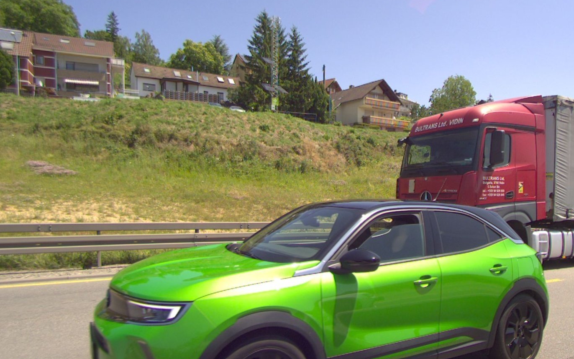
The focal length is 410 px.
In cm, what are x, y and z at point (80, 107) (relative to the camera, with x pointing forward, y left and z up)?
(3705, 1731, 576)

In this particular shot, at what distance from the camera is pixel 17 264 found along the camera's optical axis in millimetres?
8250

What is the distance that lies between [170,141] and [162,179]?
850 centimetres

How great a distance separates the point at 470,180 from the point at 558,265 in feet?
16.9

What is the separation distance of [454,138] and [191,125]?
86.7 ft

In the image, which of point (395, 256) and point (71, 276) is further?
point (71, 276)

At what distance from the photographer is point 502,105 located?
999 cm

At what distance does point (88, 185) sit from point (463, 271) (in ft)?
69.8

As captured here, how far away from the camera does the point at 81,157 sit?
28.3 meters

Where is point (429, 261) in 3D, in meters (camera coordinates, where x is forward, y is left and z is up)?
(3.08, -1.10, -0.60)

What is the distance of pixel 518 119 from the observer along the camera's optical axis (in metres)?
8.79

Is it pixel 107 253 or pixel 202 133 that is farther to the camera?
pixel 202 133

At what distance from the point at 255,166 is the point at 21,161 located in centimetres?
1376

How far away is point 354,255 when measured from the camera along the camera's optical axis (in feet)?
10.2

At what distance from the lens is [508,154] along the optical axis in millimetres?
8463

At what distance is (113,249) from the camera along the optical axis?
9.22 metres

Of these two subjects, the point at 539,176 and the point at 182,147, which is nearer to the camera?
the point at 539,176

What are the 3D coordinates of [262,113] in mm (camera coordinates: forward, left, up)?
(39975, 2199, 6009)

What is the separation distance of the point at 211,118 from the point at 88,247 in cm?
2786

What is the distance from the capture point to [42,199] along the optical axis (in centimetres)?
1829

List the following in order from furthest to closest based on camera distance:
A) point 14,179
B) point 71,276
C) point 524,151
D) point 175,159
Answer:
point 175,159 → point 14,179 → point 524,151 → point 71,276

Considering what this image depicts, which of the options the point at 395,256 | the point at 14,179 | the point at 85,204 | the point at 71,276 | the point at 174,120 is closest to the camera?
the point at 395,256

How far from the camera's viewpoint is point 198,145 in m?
31.9
